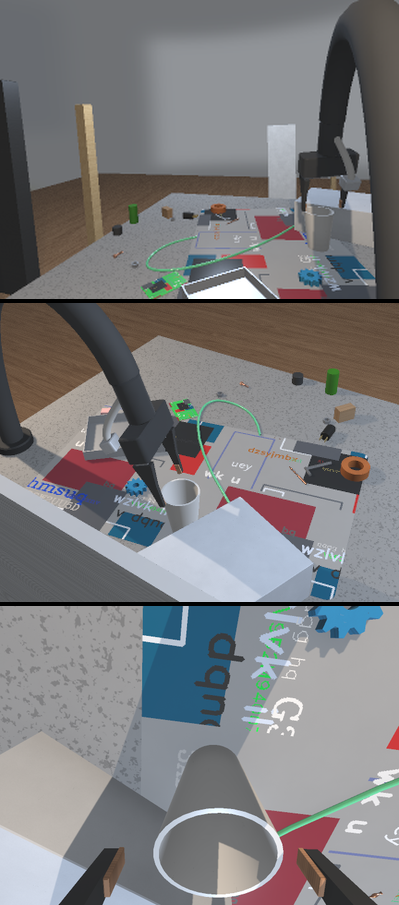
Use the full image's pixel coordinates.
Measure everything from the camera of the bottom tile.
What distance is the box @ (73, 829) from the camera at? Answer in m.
0.156

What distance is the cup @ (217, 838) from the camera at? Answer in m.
0.174

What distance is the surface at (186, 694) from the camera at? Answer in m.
0.181

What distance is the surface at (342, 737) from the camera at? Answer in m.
0.194

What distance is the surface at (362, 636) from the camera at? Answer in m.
0.160

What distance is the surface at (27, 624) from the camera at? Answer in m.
0.162

